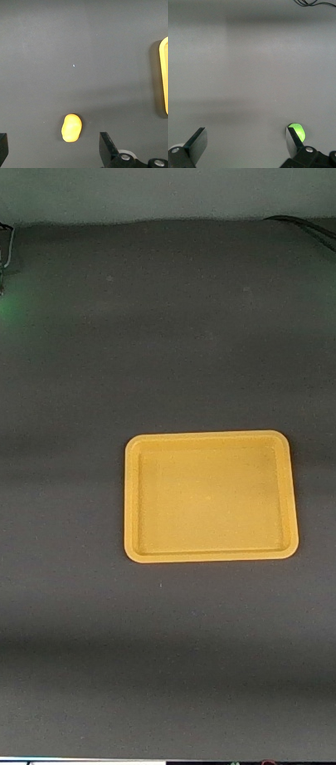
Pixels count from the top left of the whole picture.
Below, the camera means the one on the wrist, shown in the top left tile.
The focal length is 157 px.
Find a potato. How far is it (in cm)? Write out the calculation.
Position in the image: (71, 127)
Edges: (67, 142), (75, 114)
Apparent span = √((75 − 67)² + (142 − 114)²) = 29 px
Real span ≈ 9.2 cm
Distance from the camera = focal length × real span ÷ apparent span = 157 × 9.2 ÷ 29 = 49.8 cm
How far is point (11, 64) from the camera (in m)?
0.518
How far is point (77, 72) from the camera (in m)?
0.517
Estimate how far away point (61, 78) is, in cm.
52.1
